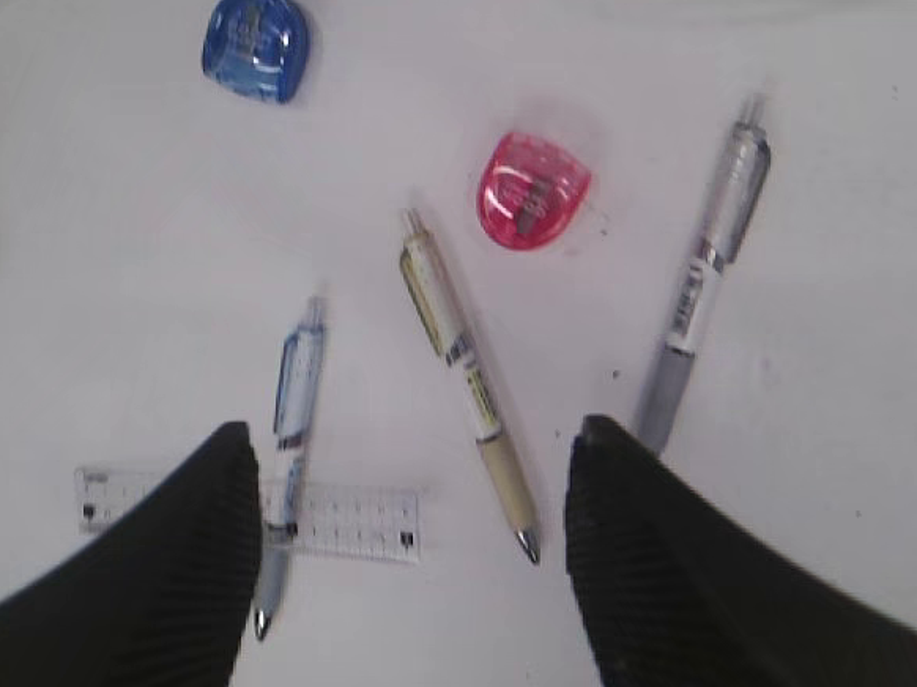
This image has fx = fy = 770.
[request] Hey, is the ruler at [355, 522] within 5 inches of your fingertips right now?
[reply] no
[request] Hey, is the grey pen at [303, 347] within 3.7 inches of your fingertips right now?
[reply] no
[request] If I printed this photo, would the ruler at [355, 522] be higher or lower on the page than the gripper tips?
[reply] lower
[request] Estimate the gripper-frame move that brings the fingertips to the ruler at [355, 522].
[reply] left by 0.8 inches, down by 6.3 inches, forward by 6.3 inches
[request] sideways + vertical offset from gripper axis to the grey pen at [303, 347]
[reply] left by 1.6 inches, down by 3.3 inches
